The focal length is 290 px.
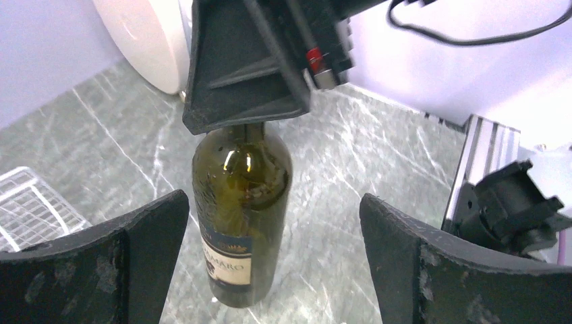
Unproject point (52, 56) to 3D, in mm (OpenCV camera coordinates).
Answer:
(-419, -193, 517)

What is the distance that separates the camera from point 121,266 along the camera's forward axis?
8.8cm

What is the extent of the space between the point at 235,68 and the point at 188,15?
352 millimetres

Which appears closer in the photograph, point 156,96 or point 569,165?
point 569,165

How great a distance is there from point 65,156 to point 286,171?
1.473ft

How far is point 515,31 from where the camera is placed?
464mm

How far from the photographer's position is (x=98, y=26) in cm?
56.3

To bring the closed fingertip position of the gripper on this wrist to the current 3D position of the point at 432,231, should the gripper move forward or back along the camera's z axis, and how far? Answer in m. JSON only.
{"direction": "back", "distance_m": 0.055}

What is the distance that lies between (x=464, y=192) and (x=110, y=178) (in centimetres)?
56.2

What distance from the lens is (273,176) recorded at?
0.190 meters

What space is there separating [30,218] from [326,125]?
0.445 m

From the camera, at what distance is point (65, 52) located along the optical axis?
53.1 cm

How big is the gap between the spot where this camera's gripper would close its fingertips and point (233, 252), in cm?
9.8

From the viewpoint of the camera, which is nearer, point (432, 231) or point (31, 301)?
point (31, 301)

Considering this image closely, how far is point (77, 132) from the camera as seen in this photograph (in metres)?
0.500

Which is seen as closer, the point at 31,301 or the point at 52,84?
the point at 31,301

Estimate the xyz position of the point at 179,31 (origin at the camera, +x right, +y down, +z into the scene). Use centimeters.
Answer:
(-15.4, -19.2, 41.9)

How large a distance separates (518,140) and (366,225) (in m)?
0.592

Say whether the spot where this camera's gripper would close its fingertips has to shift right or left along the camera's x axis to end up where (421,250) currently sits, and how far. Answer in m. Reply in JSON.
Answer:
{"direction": "right", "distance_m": 0.045}

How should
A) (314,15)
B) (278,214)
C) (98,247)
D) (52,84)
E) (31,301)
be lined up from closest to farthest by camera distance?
1. (31,301)
2. (98,247)
3. (314,15)
4. (278,214)
5. (52,84)

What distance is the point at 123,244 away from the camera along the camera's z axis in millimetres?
89

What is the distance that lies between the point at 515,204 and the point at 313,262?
0.794 ft

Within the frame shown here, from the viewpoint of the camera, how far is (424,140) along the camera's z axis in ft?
1.782

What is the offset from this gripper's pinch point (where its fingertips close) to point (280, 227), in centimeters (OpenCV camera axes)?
(0.2, 3.3, 8.2)

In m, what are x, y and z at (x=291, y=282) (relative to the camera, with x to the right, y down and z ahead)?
(0.008, 0.152, 0.373)

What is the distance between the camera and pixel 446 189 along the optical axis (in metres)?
0.477

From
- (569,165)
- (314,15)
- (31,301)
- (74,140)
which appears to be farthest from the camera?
(74,140)
